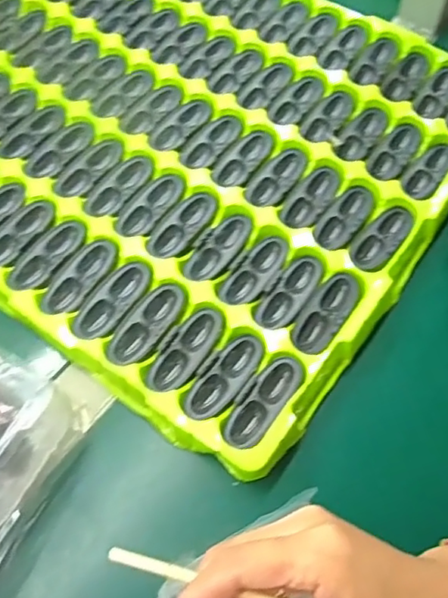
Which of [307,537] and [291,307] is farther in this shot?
[291,307]

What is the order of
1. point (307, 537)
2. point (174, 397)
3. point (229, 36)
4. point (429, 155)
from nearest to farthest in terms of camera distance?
point (307, 537), point (174, 397), point (429, 155), point (229, 36)

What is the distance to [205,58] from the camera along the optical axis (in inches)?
19.58

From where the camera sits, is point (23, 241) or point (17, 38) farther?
point (17, 38)

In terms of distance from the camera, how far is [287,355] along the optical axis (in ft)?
1.185

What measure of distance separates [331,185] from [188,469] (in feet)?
0.771

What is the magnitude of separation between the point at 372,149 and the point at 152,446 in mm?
282

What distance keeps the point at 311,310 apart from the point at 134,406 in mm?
134

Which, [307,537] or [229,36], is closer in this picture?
[307,537]

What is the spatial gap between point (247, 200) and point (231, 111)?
0.294 feet

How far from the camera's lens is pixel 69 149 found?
458 mm

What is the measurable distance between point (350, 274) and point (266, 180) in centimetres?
10.3

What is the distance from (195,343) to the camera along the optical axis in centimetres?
37.3

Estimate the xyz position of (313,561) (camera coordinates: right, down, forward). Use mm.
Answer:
(38, 110, 230)

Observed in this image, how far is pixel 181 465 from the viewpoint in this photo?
0.363 metres

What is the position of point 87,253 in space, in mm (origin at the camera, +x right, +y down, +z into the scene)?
(-97, -33, 408)

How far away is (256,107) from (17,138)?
0.646 feet

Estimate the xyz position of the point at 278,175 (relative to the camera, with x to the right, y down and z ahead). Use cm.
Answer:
(4.3, -9.6, 43.2)

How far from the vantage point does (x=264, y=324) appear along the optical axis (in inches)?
15.01

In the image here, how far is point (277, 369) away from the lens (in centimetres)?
35.9

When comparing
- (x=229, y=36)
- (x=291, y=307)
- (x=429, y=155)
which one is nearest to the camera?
(x=291, y=307)

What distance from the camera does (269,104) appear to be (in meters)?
0.466

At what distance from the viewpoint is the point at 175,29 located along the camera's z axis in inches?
20.24
